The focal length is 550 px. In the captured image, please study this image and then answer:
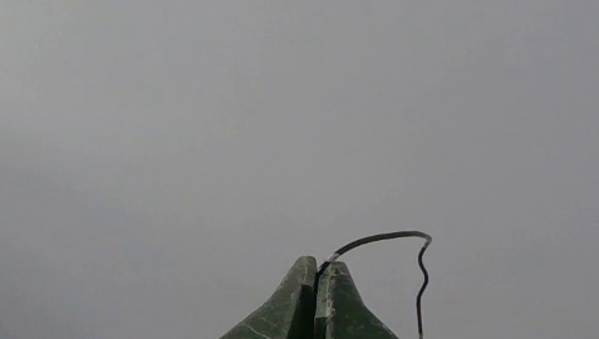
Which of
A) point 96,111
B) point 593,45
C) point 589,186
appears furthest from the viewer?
point 96,111

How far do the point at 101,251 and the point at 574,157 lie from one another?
676 millimetres

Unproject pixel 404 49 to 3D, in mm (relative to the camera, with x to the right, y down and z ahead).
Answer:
(120, -134, 614)

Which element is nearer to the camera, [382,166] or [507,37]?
[507,37]

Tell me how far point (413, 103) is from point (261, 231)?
272 millimetres

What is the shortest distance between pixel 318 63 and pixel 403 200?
7.74 inches

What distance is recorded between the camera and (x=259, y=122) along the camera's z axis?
2.286 feet

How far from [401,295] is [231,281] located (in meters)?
0.247

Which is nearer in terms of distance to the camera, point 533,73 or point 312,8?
point 533,73

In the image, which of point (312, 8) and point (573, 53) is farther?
point (312, 8)

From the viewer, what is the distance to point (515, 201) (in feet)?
2.075

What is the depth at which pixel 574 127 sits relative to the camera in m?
0.585

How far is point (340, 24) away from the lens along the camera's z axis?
626mm

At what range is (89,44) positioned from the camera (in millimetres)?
728

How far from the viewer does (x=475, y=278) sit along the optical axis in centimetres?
68.0

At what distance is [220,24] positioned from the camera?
66.8cm

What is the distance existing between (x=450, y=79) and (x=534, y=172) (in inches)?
5.77

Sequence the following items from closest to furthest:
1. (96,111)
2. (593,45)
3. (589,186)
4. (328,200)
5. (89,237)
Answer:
(593,45), (589,186), (328,200), (96,111), (89,237)

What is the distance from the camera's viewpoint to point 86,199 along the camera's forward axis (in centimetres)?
81.9

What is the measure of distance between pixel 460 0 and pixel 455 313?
0.394 m

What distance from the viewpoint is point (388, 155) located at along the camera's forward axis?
2.167 ft

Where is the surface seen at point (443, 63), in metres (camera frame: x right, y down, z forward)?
(0.162, -0.118, 0.606)

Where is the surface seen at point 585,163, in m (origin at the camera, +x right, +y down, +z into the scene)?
(0.325, -0.007, 0.594)
